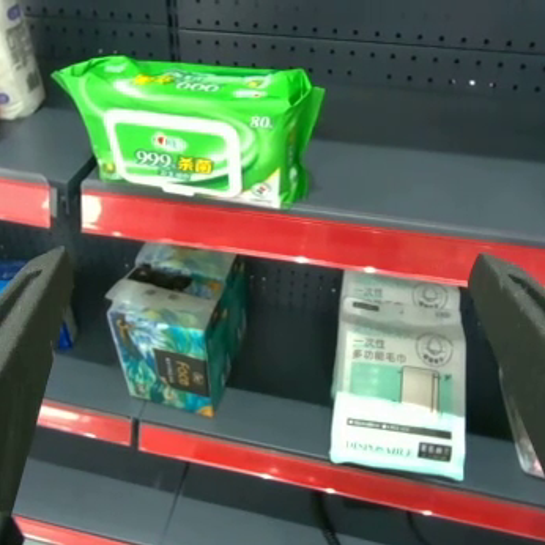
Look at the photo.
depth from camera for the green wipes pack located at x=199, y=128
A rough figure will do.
0.40 m

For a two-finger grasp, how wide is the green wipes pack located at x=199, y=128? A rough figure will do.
0.10 m

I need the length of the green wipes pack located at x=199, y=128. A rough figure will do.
0.18 m

